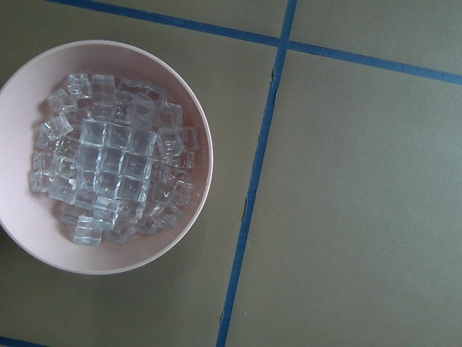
Q1. Suppose the lens faces north horizontally: is the ice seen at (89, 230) more to the west or east of the image centre?
A1. west

Q2. After a quarter turn to the right, which edge would the ice be closer to, the bottom or top?
A2. top

